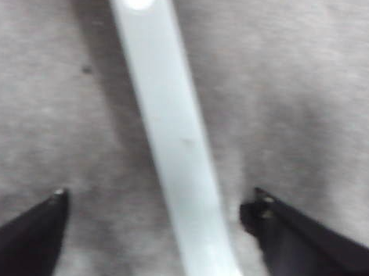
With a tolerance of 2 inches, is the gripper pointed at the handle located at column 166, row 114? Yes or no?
yes
